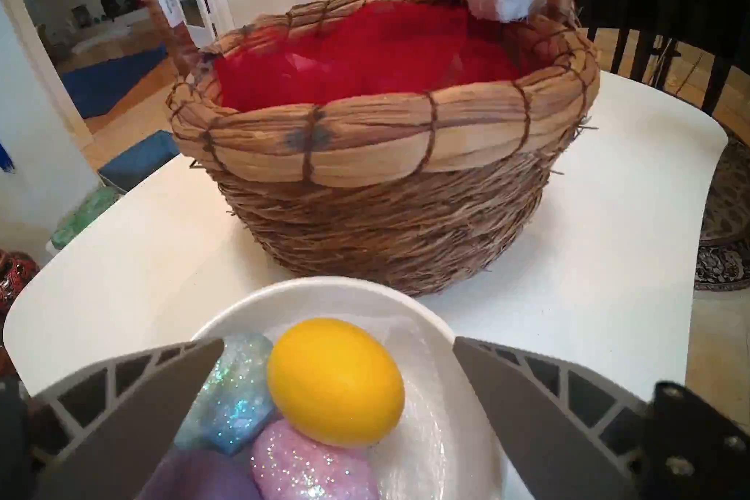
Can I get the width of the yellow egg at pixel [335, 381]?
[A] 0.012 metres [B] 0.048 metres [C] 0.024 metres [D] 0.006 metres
B

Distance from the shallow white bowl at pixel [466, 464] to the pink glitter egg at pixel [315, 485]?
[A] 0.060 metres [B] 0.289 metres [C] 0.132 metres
A

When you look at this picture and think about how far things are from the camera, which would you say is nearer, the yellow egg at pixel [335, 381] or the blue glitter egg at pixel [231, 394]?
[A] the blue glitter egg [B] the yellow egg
B

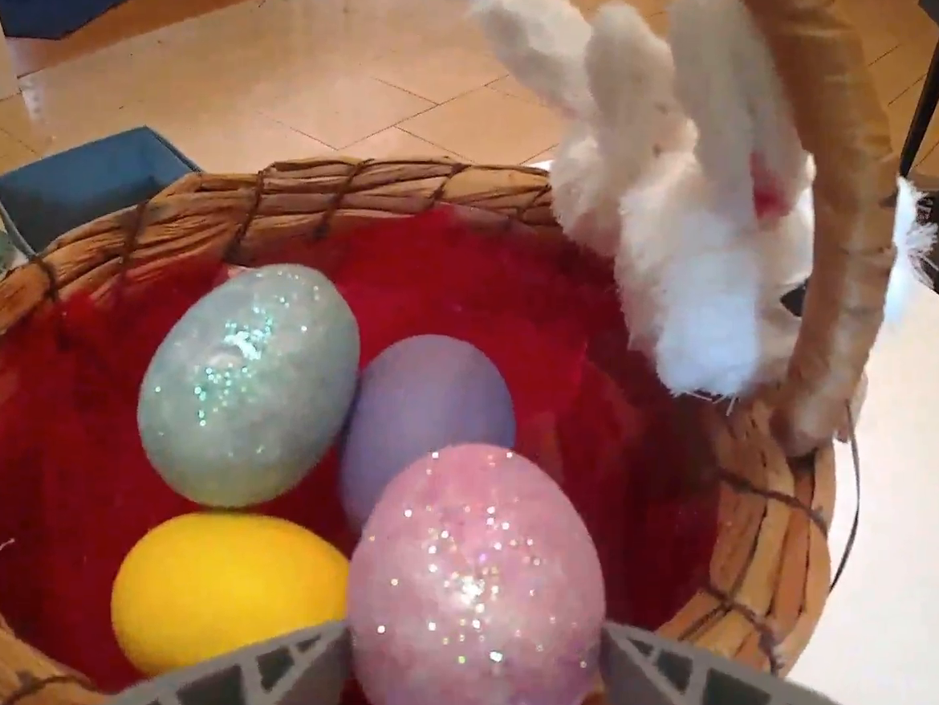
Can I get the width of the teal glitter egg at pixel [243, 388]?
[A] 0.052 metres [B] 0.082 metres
A

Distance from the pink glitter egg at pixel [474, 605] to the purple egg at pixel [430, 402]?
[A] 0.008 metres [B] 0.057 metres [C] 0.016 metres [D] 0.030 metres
B

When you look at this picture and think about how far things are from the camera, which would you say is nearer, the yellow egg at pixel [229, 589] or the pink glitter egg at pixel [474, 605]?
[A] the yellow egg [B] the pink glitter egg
B

